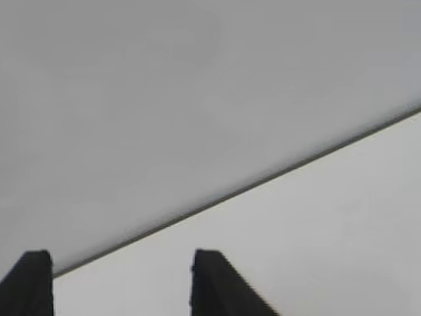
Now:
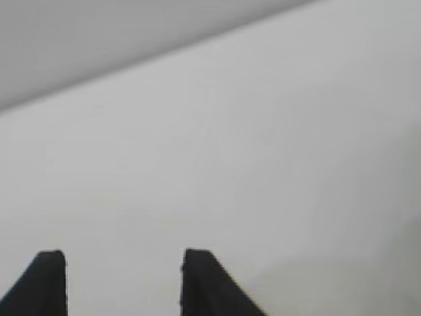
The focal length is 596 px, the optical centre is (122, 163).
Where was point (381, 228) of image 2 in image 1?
out of view
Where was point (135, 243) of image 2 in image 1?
out of view
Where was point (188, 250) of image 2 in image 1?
on the gripper
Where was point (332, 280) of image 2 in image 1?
out of view
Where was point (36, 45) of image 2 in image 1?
out of view
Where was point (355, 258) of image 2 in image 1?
out of view
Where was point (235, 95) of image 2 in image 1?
out of view
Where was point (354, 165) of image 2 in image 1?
out of view
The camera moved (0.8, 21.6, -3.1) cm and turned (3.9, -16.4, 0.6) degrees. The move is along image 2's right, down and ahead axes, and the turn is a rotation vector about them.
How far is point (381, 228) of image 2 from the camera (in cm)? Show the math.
Same point in image 1: out of view, so can't triangulate
Depth ≈ 31.4 cm
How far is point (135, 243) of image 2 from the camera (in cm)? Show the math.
Same point in image 1: out of view, so can't triangulate
Depth ≈ 33.3 cm
